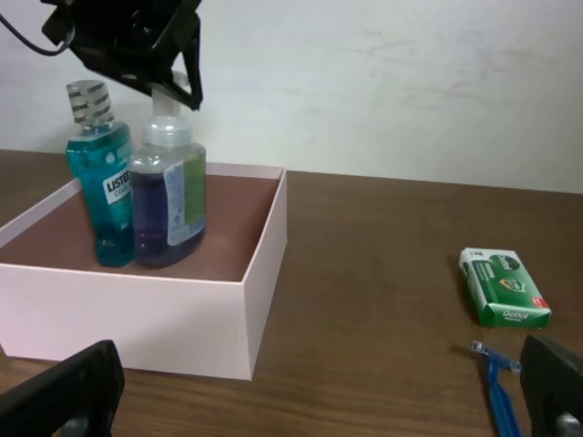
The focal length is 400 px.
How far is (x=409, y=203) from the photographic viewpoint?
0.54 meters

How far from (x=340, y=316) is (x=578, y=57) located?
0.46 meters

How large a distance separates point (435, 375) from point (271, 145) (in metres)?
0.43

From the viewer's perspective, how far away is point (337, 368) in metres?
0.30

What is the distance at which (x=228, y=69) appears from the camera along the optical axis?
1.906 feet

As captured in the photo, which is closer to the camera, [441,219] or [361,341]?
[361,341]

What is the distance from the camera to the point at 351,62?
544mm

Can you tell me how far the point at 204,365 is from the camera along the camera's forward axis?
284 millimetres

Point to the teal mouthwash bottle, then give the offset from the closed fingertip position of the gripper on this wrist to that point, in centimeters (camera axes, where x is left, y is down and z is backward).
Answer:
[108,182], offset (16.9, -6.7, -26.8)

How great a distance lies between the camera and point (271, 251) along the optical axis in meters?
0.35

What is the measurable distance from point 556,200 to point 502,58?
220 millimetres

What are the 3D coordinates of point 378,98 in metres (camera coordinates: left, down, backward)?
(-0.126, -0.173, -0.562)

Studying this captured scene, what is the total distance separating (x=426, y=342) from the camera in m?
0.32

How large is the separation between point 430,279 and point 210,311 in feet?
0.79

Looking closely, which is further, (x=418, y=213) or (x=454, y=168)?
(x=454, y=168)

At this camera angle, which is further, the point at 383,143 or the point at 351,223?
the point at 383,143

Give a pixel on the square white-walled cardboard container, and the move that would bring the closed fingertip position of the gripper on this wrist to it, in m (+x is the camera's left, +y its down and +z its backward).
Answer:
[119,322], offset (0.120, 0.036, -0.176)

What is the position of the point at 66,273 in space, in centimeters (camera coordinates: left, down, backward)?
(14.2, 3.5, -25.5)

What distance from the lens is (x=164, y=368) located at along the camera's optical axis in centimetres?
29.2
